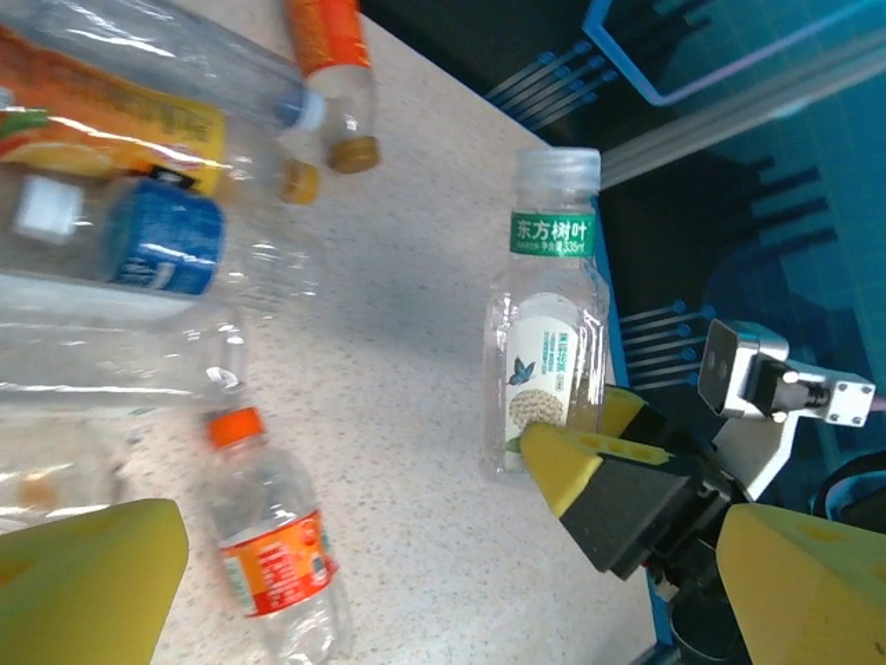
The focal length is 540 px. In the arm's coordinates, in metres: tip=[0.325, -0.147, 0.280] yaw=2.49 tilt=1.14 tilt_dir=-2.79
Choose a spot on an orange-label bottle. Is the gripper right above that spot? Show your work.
Orange-label bottle: pixel (324, 27)
Where the gripper would land: (32, 543)
Error right in the picture ≈ 0.081 m
Error up in the picture ≈ 0.379 m
Picture right, in the arm's axes = (cos(yaw), sin(yaw)) = (cos(2.49), sin(2.49)) = (-0.795, 0.606)
Picture up, in the arm's axes = (-sin(yaw), cos(yaw)) = (-0.606, -0.795)
Move = error right · picture right + error up · picture up = 0.081 · (-0.795, 0.606) + 0.379 · (-0.606, -0.795) = (-0.294, -0.252) m
Target = tip + move = (0.325, -0.147) + (-0.294, -0.252) = (0.031, -0.399) m
Length of the move = √((-0.294)² + (-0.252)²) = 0.387 m
Lined up (within 0.02 m)? 0.387 ≥ 0.02, so no
